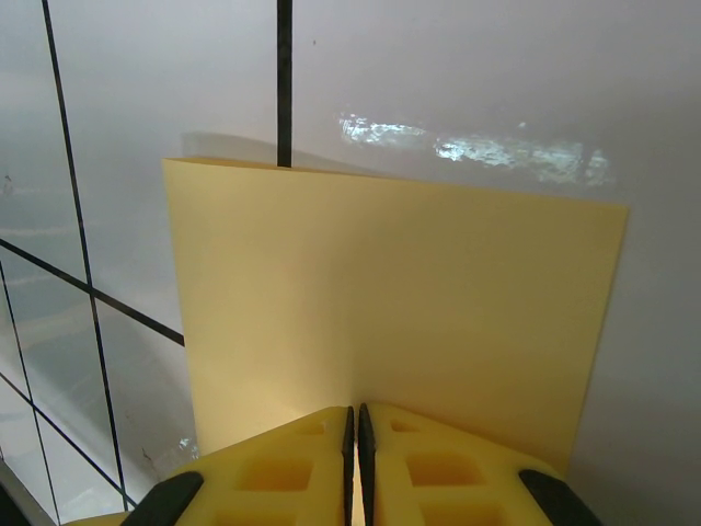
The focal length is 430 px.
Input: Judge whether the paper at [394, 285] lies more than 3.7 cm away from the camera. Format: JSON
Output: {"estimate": true}
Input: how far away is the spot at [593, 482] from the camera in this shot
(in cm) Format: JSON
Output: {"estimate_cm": 6.8}
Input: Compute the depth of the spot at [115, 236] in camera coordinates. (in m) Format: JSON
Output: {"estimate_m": 0.139}
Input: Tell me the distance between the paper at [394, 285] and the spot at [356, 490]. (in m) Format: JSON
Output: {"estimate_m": 0.053}
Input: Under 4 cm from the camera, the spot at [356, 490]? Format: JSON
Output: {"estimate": false}
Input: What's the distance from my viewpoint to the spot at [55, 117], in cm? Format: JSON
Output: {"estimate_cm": 14.4}
